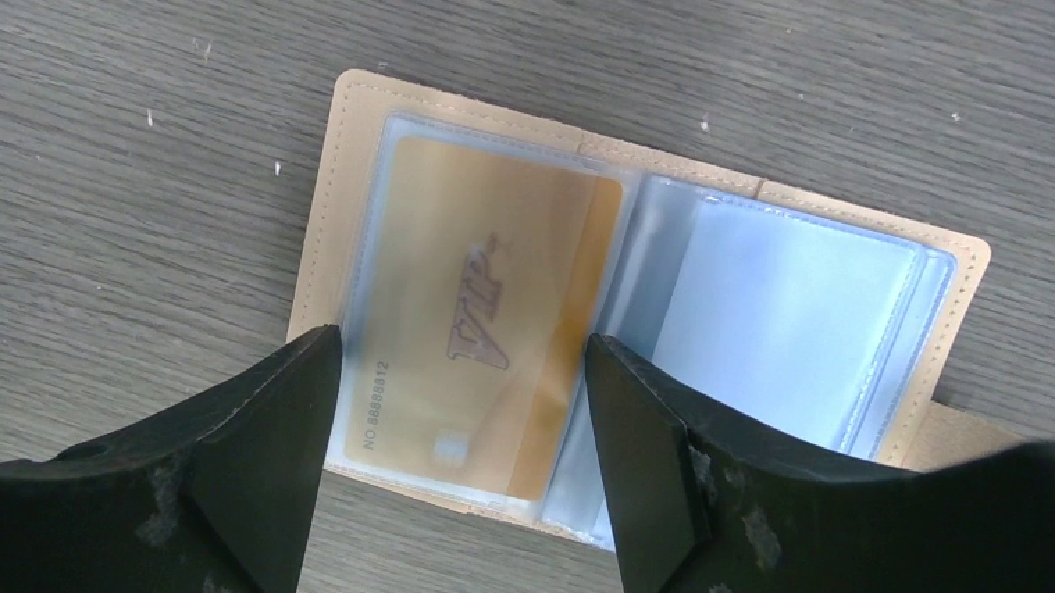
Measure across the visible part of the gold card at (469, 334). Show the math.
Actual span: about 8.6 cm
Edges: (434, 478), (512, 158)
Span in pixels = sqrt((512 - 434)^2 + (478 - 158)^2) = 329 px
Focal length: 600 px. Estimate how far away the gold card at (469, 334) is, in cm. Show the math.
Distance = focal length * actual span / span in pixels = 600 * 8.6 / 329 = 15.7 cm
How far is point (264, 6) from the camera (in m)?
0.14
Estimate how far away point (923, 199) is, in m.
0.14
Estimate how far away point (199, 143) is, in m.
0.15
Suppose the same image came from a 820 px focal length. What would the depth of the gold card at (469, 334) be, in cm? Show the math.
Distance = focal length * actual span / span in pixels = 820 * 8.6 / 329 = 21.4 cm
